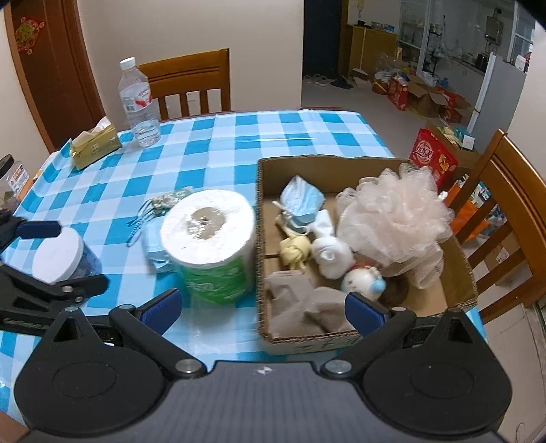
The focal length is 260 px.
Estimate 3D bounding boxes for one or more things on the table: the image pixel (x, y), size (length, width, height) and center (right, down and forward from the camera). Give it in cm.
- toilet paper roll: [209, 236], [9.7, 9.6, 10.1], [-6.7, 3.6, 28.7] cm

